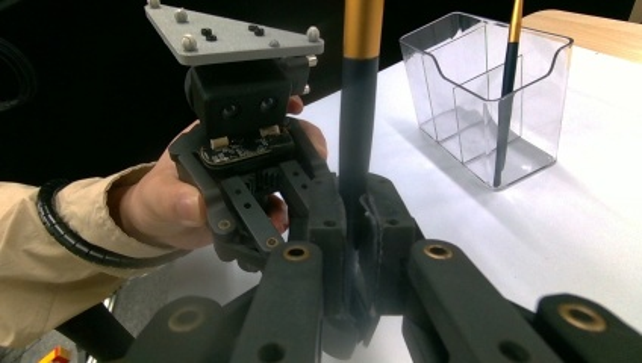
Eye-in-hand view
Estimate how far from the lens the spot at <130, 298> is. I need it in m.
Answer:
The estimated depth of the spot at <130, 298> from the camera is 1.375 meters.
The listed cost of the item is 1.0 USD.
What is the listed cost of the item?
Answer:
1.0 USD
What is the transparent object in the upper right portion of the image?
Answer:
A clear plastic organizer
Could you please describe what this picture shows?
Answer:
A person's hand holds a dark gripper device with a grey plate on top, while another gripper in the foreground grasps a dark and gold stick-like object near a clear container on a white surface.
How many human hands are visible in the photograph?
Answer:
One hand
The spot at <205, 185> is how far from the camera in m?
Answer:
The camera depth at the spot at <205, 185> is 0.148 meters.
